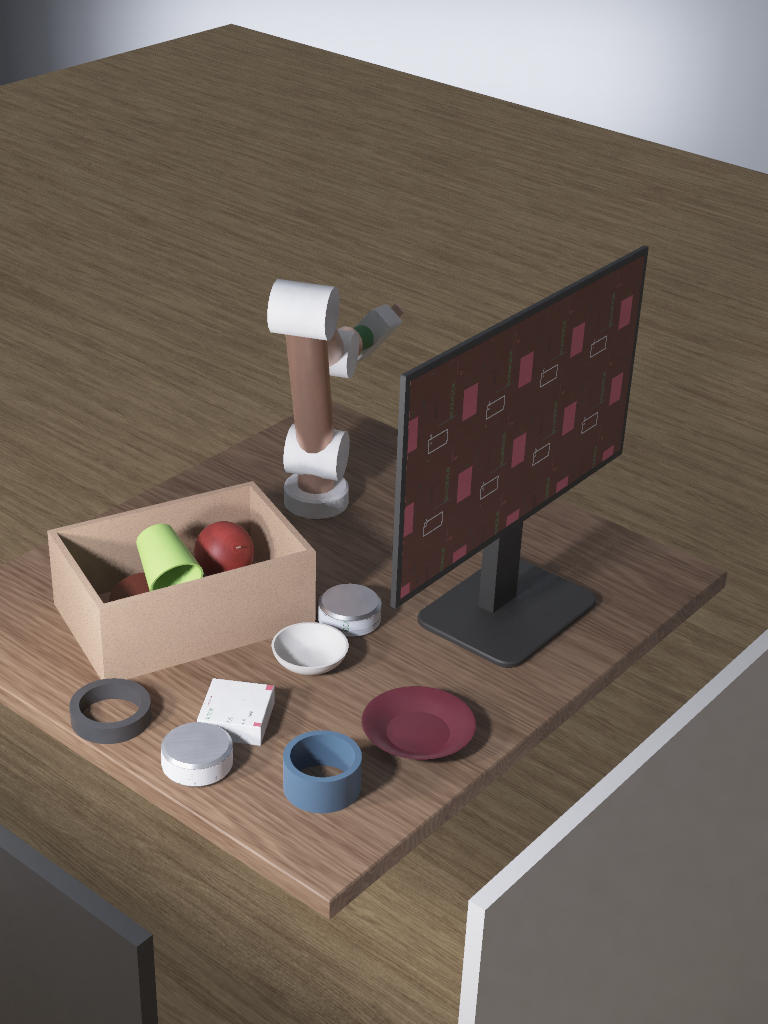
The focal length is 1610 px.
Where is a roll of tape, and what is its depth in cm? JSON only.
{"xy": [322, 788], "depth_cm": 185.5}
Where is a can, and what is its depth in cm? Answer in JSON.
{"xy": [350, 609], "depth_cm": 216.2}
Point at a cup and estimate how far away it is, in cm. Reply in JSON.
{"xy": [166, 558], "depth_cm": 208.7}
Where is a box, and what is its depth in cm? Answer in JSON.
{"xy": [239, 709], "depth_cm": 198.4}
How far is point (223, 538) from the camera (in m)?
2.171
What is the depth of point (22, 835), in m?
3.104
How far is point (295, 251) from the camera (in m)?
5.557
